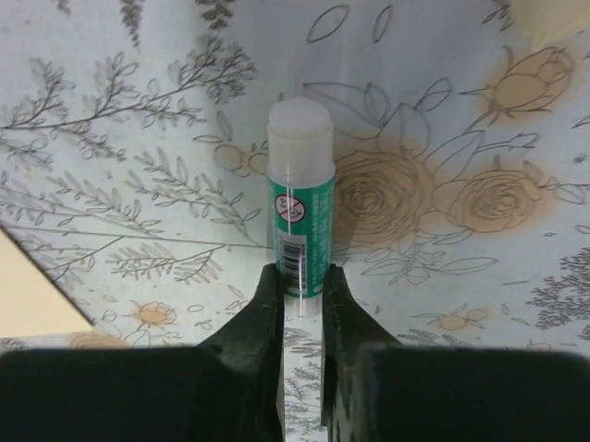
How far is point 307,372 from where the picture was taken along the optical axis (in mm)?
210

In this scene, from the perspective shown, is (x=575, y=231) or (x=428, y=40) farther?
(x=575, y=231)

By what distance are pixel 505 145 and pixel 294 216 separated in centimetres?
6.6

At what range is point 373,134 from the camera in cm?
11.7

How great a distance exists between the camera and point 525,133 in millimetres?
112

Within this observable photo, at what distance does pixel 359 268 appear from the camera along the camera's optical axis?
0.508 feet

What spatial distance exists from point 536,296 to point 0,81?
0.200 metres

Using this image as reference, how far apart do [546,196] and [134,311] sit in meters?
0.175

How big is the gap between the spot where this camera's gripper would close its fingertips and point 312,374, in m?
0.087

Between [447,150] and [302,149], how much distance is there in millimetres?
48

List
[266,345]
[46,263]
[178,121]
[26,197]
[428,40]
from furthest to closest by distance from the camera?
[46,263], [26,197], [178,121], [428,40], [266,345]

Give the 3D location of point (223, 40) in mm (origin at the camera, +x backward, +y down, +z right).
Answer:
(-104, -47, -18)

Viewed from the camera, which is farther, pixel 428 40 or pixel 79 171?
pixel 79 171

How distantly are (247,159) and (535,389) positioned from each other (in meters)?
0.107

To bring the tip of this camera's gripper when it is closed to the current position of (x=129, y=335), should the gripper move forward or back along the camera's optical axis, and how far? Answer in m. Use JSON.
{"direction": "forward", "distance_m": 0.052}

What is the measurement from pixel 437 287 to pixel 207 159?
10.1 cm

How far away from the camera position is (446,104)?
10.9 cm

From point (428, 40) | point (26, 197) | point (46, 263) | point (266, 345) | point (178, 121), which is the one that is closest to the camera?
point (266, 345)

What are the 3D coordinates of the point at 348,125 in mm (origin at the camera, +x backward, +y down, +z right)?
(-116, -28, 15)

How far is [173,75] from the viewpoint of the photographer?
0.365 ft

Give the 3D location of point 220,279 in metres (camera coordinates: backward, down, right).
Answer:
(-0.166, 0.024, -0.031)

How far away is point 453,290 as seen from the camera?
0.158 m

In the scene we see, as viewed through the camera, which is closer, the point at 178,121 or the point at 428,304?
the point at 178,121

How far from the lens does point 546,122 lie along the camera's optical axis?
109 mm

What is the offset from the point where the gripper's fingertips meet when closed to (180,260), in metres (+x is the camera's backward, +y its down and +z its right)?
(-0.012, -0.004, -0.050)

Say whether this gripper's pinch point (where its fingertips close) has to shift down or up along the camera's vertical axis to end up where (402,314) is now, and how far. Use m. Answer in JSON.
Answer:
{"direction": "down", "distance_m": 0.021}

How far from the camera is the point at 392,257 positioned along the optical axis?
149 millimetres
